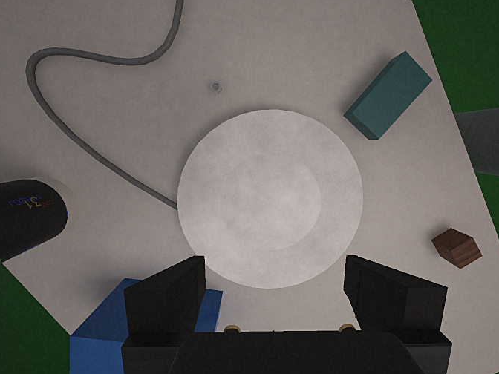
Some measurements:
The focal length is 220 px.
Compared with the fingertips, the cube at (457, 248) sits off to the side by 20.0 centimetres to the right.
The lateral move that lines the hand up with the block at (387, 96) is 11.1 centimetres to the right.
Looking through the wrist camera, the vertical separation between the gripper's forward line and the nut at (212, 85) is 12.3 centimetres up.
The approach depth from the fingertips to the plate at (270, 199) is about 12.2 centimetres.
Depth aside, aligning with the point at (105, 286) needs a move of 18.5 centimetres to the left and 9.4 centimetres down.
